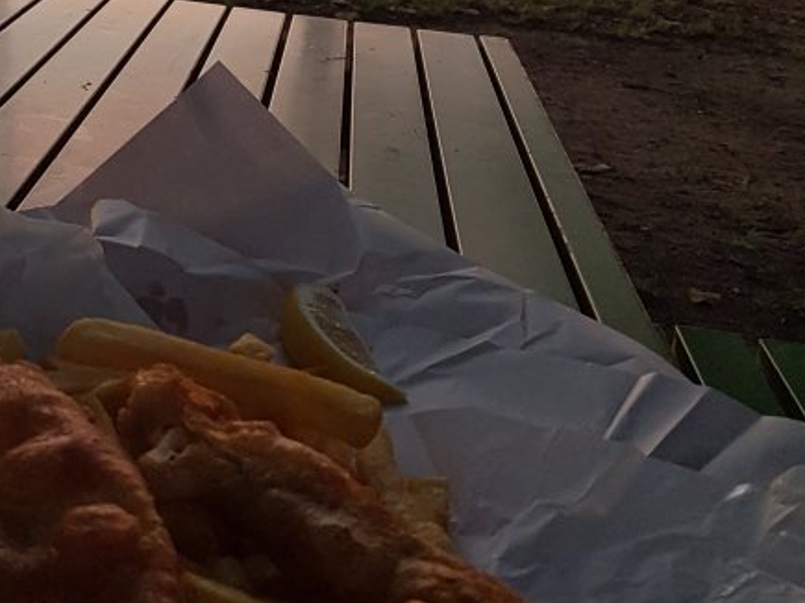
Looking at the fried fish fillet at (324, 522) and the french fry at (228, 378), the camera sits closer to the fried fish fillet.
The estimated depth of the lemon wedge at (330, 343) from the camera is 62 cm.
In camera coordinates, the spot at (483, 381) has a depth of 63 cm.
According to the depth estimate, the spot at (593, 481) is 57 cm from the camera.
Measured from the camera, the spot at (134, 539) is 47 cm away.
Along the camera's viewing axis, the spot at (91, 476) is 49 cm out.
